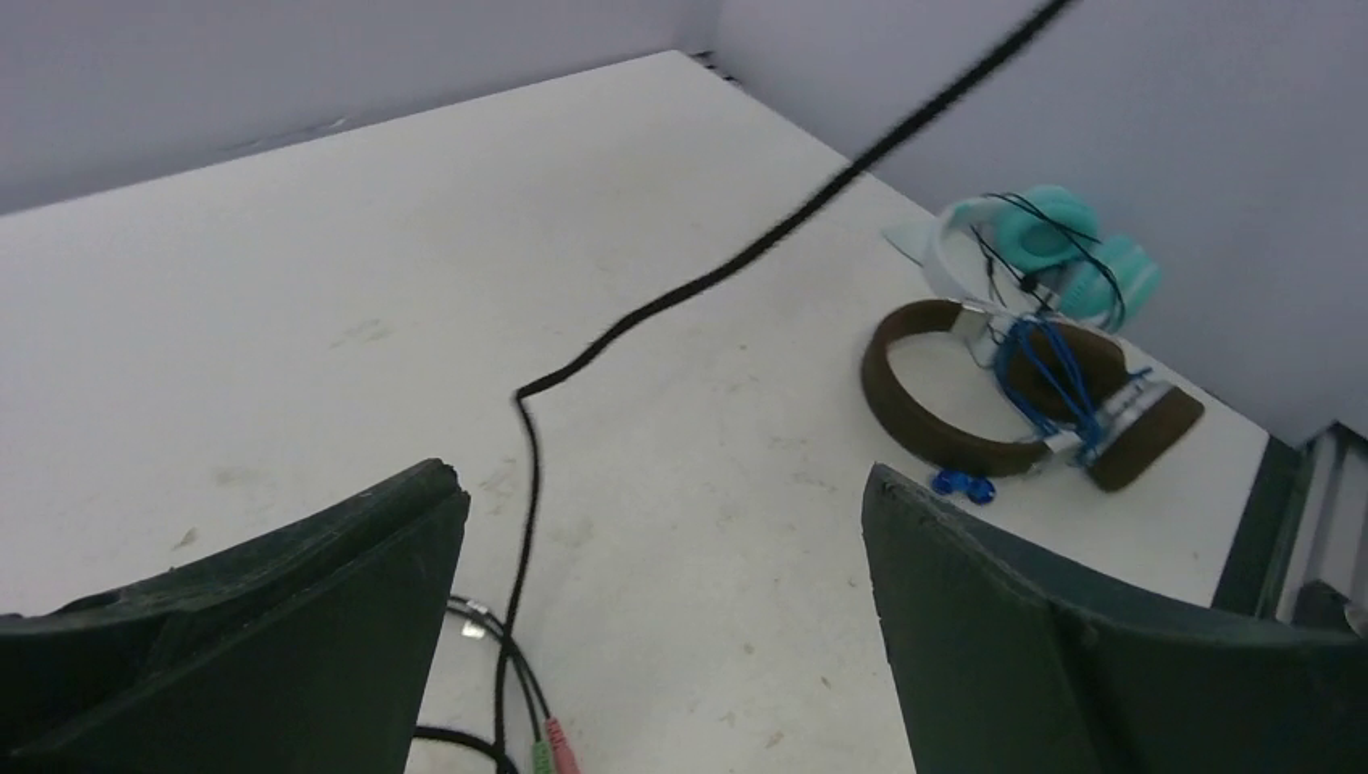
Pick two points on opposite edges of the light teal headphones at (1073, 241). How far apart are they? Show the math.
Physical size ≈ 7.6 cm
Opposite edges: (1040, 285), (1094, 214)
Apparent size = sqrt((1094 - 1040)^2 + (285 - 214)^2) = 89 px
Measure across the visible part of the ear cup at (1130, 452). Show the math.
Physical size ≈ 8.1 cm
Opposite edges: (1097, 482), (1192, 398)
Apparent size = sqrt((1192 - 1097)^2 + (482 - 398)^2) = 127 px
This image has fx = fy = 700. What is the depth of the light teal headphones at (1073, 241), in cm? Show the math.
Depth = focal length * physical size / apparent size = 700 * 7.6 / 89 = 59.8 cm
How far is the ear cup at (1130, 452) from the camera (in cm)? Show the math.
Depth = focal length * physical size / apparent size = 700 * 8.1 / 127 = 44.6 cm
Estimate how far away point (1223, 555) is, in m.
0.48
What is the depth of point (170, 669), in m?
0.07
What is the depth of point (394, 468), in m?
0.38
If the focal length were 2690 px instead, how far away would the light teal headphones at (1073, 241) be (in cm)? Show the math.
Depth = focal length * physical size / apparent size = 2690 * 7.6 / 89 = 229.7 cm
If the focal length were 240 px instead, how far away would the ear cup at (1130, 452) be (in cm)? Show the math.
Depth = focal length * physical size / apparent size = 240 * 8.1 / 127 = 15.3 cm
